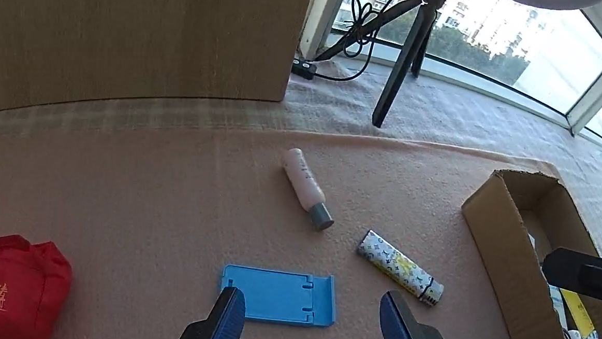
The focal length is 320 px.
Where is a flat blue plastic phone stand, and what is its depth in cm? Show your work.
Pixel: (283, 295)
Edge pixels: (275, 323), (281, 271)
Size in the image = √((281 - 275)² + (323 - 271)²) = 52 px
True size ≈ 3.6 cm
Depth = focal length × true size / size in the image = 320 × 3.6 / 52 = 22.2 cm
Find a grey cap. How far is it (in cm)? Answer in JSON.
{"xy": [321, 216], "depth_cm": 24.4}
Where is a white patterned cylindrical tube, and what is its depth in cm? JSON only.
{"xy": [402, 274], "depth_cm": 24.2}
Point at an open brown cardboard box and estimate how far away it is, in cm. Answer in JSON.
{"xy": [500, 240], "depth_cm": 26.8}
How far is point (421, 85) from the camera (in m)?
0.476
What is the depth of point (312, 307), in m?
0.212
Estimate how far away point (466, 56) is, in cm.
53.2
